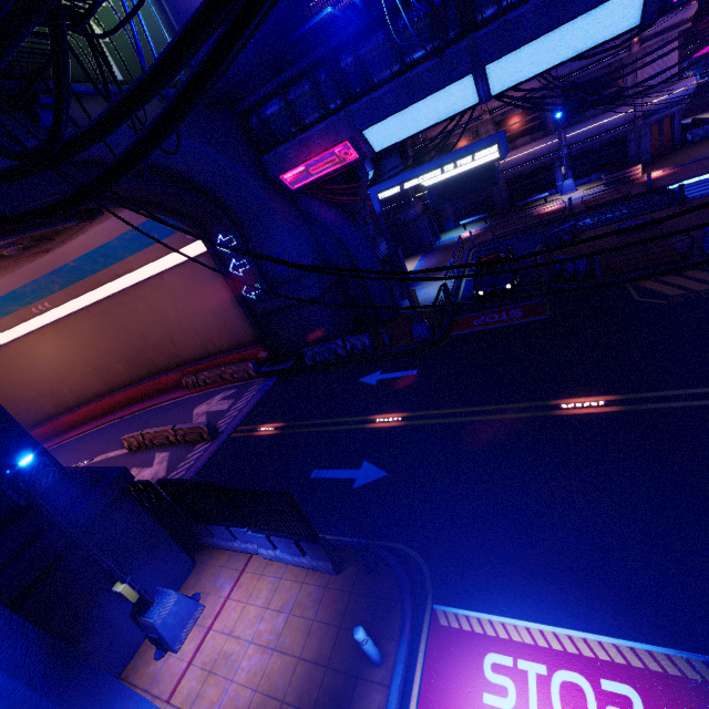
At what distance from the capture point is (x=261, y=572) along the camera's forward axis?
9539 millimetres

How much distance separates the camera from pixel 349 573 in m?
8.52

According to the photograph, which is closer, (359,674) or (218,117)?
(359,674)

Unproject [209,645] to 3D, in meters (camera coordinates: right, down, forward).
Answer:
(-3.41, 6.86, 8.37)

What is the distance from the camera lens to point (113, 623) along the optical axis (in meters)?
8.64

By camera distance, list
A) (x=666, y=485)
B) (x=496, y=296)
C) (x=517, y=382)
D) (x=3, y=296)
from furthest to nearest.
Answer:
(x=3, y=296) > (x=496, y=296) > (x=517, y=382) > (x=666, y=485)

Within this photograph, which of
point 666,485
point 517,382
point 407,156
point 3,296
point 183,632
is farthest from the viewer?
point 407,156

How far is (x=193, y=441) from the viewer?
18.1m

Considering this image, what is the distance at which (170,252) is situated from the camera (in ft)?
69.6

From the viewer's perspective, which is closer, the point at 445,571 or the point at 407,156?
the point at 445,571

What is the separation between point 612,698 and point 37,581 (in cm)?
1091

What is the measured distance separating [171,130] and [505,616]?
29.7 ft

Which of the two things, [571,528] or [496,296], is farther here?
[496,296]

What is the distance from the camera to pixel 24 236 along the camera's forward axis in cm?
1318

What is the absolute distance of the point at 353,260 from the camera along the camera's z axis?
66.2ft

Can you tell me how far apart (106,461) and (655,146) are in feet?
146

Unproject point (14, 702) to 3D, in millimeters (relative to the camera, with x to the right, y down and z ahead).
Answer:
(-2744, 2816, 2865)

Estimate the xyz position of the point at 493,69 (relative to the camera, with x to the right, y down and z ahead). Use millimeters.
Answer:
(4967, -10191, 12664)

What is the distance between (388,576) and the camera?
809 cm

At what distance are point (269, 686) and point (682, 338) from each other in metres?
14.4

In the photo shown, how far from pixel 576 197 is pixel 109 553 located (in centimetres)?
3447

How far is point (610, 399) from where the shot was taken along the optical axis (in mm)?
10117

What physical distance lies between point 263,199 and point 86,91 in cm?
787
